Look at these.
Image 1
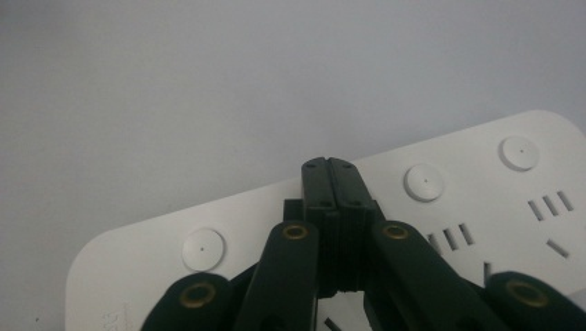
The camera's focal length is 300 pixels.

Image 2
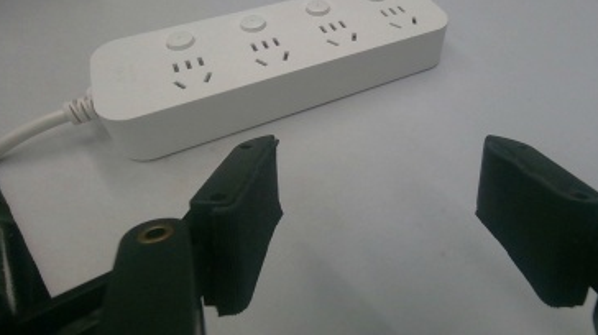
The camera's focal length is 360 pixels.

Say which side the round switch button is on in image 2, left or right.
left
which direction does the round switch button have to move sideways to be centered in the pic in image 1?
left
